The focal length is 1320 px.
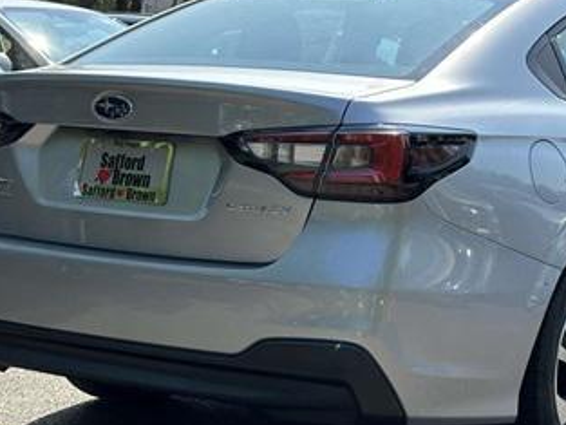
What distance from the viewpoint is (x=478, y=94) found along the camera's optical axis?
152 inches

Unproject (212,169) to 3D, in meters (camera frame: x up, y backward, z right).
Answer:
(0.12, -3.67, -0.19)

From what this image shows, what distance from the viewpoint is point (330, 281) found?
346cm

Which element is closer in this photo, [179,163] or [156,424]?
[179,163]

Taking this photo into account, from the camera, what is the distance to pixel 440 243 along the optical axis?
355 centimetres

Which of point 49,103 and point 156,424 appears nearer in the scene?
point 49,103

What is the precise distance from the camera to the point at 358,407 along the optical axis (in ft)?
11.4

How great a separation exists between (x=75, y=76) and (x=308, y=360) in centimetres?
115

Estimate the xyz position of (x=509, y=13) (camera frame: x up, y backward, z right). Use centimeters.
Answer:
(65, -425, 73)

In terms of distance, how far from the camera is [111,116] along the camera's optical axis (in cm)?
382

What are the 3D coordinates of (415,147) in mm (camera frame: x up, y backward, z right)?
(175, -3546, 354)

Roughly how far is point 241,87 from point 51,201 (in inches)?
27.4

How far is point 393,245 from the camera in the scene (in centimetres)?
348

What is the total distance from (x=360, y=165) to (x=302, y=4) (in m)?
1.27

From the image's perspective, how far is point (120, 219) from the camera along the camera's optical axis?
378 centimetres

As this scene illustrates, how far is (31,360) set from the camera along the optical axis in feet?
12.8

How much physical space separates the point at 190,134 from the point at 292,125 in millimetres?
308

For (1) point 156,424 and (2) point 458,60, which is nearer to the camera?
(2) point 458,60

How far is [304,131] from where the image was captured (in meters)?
3.54

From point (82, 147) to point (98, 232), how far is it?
271 millimetres

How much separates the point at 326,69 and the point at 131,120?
612 mm
